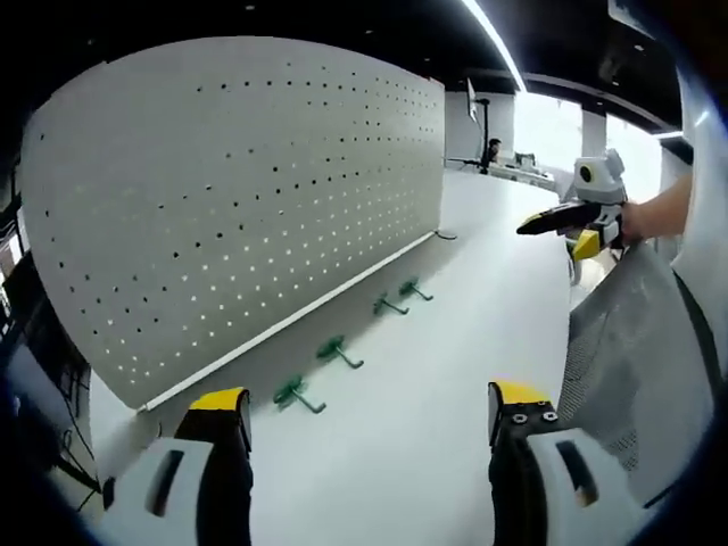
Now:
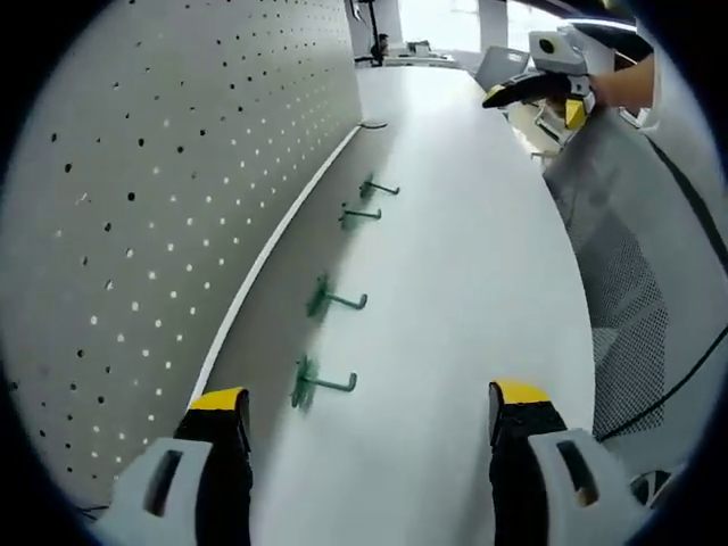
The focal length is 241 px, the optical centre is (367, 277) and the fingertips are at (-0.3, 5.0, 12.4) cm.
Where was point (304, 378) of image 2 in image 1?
[292, 390]
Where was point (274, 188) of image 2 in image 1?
[326, 270]
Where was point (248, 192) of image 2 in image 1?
[302, 267]
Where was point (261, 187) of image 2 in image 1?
[314, 265]
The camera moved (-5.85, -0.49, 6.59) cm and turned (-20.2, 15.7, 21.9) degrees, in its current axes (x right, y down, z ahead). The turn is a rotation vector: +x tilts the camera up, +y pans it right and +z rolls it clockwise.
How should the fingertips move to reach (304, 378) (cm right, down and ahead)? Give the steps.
Match in image 1: (292, 390)
Lens distortion: large, but it has little effect on this depth
Without the rotation = (292, 390) rotated by (20.2, -15.7, -21.9) degrees = (260, 336)
Disparity in x = 260 - 304 = -44 px
Pixels from centre = 260 - 367 = -107 px
Depth = (focal length * move right - pixels from centre * move ahead) / disparity = (241 * (-5.85) - (-107) * 6.59) / (-44) = (-1409.85 - (-705.13)) / (-44) = -704.72 / (-44) = 16.0 cm
Right of the camera ~ -4.5 cm
Down from the camera ~ 7.3 cm
Offset = (right, down, depth) - fingertips = (-4.5, 7.3, 16.0) - (-0.3, 5.0, 12.4) = (-4.2, 2.3, 3.6) cm
Between the fingers? no
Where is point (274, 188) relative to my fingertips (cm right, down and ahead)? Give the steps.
Match in image 1: (326, 270)
Lens distortion: too large to triangulate
Depth ~ 24.4 cm
Right of the camera ~ -10.4 cm
Down from the camera ~ -10.1 cm
Offset = (right, down, depth) - fingertips = (-10.4, -10.1, 24.4) - (-0.3, 5.0, 12.4) = (-10.1, -15.1, 12.0) cm
Between the fingers? no
